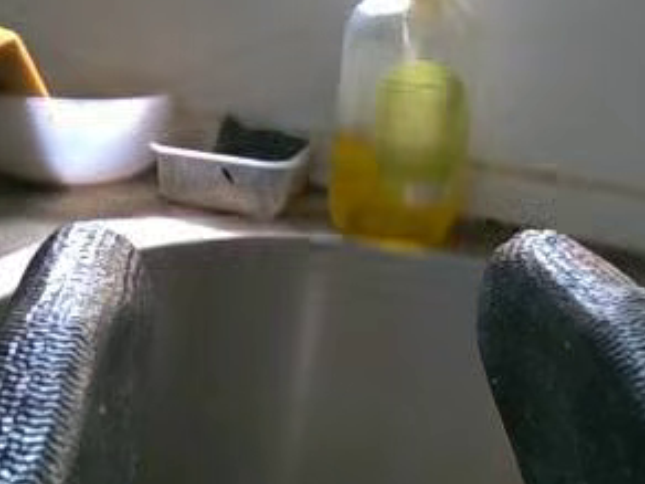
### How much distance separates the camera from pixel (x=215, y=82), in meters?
0.559 meters

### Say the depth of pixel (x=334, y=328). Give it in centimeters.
47.5 centimeters

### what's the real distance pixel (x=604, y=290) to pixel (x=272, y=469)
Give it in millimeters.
421 millimeters

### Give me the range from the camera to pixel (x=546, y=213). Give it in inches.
19.8 inches

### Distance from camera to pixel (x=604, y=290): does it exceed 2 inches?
yes

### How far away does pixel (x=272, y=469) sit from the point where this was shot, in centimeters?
48.9 centimeters

